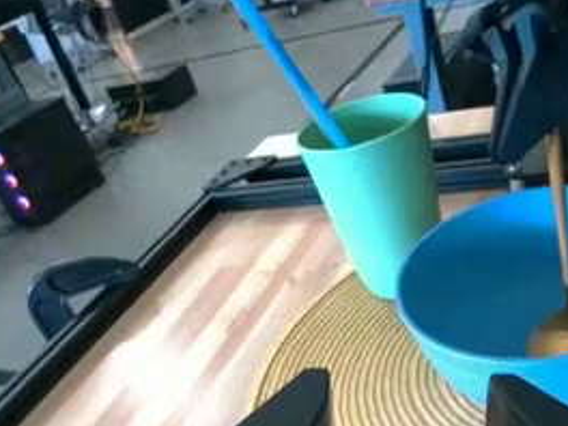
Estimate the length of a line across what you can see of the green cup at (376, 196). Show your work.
True span ≈ 7.1 cm
Opposite edges: (331, 217), (433, 171)
Span in pixels = sqrt((433 - 331)^2 + (217 - 171)^2) = 112 px
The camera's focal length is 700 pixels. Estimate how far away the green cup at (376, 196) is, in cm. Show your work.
Depth = focal length * true span / span in pixels = 700 * 7.1 / 112 = 44.4 cm
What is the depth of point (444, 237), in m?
0.399
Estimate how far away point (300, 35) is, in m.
4.657
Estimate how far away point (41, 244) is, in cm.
332.8
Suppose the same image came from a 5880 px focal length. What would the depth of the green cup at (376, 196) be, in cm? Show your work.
Depth = focal length * true span / span in pixels = 5880 * 7.1 / 112 = 372.8 cm
